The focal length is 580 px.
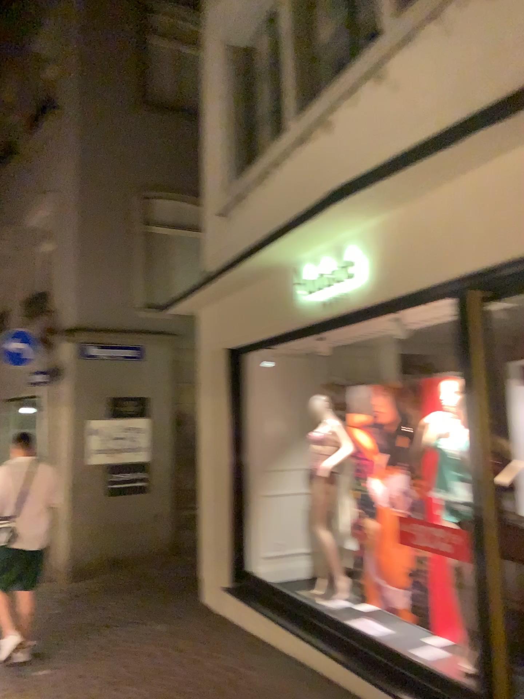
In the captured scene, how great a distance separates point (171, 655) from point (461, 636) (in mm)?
2212

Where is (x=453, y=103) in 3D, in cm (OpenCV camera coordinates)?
(95, -117, 286)

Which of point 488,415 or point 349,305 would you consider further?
point 349,305

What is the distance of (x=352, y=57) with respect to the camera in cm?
414

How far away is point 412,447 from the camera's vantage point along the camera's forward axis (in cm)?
412

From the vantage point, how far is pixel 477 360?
9.55 ft

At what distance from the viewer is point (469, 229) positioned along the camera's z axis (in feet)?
9.07

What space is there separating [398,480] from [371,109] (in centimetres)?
262

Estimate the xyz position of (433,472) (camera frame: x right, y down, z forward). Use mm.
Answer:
(1077, 812, 3617)

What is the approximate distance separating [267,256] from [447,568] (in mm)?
2419

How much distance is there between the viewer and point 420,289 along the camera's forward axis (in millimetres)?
3186

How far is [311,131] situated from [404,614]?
143 inches

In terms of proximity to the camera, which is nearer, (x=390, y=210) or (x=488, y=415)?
(x=488, y=415)

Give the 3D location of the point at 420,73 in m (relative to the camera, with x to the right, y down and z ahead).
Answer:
(0.85, -1.43, 3.10)

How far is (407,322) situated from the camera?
3.50 metres

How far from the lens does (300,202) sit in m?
4.20

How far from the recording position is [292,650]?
4.13m

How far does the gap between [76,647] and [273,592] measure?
1670 mm

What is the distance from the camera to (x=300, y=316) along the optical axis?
4.21 m

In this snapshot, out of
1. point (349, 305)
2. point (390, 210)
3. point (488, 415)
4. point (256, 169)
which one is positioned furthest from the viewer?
point (256, 169)

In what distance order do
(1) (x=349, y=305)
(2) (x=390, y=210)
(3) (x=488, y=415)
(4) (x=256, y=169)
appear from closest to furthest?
(3) (x=488, y=415) → (2) (x=390, y=210) → (1) (x=349, y=305) → (4) (x=256, y=169)

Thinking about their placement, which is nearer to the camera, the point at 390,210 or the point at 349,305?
the point at 390,210

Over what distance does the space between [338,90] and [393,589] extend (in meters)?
3.61
